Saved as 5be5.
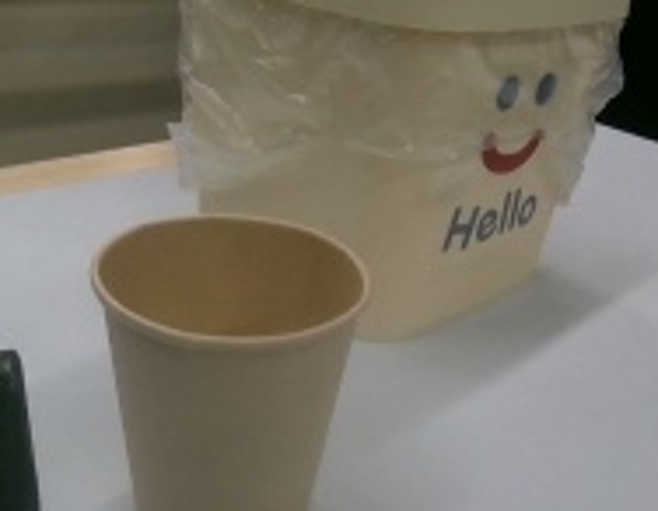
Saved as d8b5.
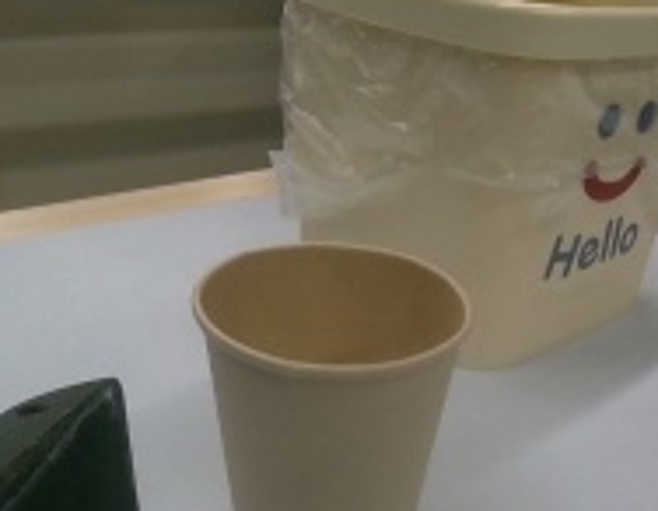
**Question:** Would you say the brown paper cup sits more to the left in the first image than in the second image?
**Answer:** Yes.

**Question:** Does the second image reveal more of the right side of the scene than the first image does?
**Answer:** No.

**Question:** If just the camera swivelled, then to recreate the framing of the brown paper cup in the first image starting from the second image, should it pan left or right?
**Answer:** Right.

